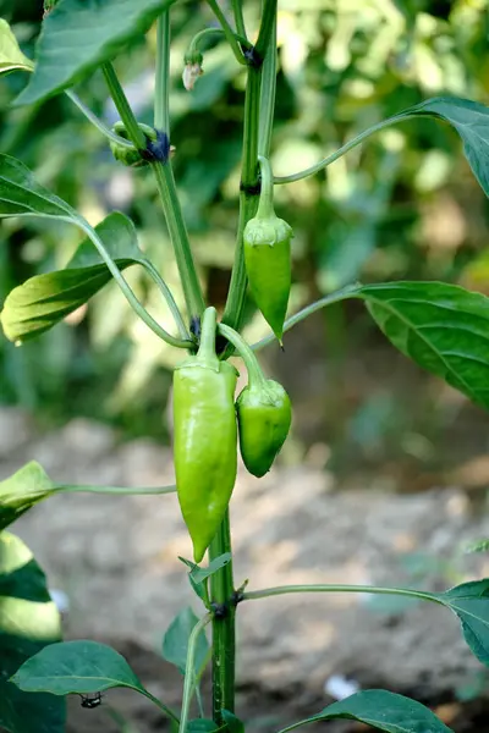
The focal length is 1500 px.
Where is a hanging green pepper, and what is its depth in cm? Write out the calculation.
Position in the image: (205, 437)
Edges: (201, 560), (208, 308)
Apparent size = √((208 − 201)² + (560 − 308)²) = 252 px
Physical size ≈ 11.3 cm
Distance = focal length × physical size ÷ apparent size = 1500 × 11.3 ÷ 252 = 67.3 cm
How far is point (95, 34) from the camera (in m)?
0.572
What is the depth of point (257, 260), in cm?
68.0
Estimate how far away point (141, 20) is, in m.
0.576
